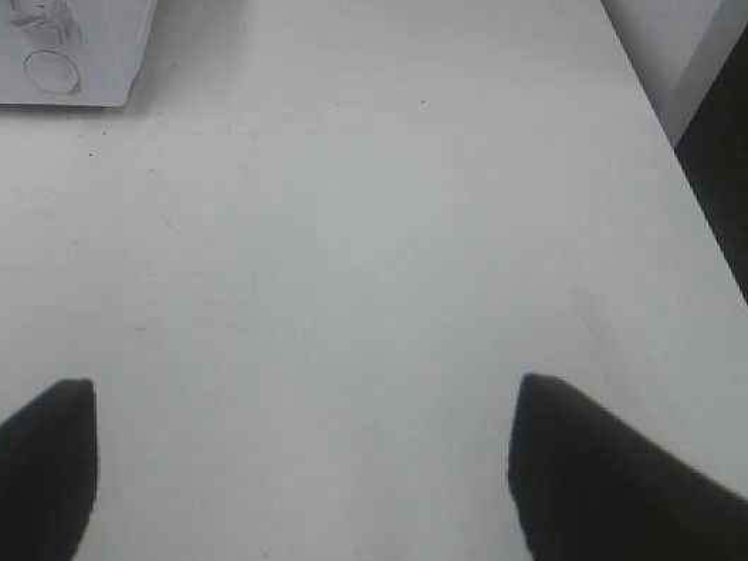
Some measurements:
(1) From the wrist camera, does the microwave near 6,16 show up left or right of the gripper?
Solution: Left
(2) How far does the TCP still need to travel forward to reach the level of the microwave near 6,16?
Solution: About 364 mm
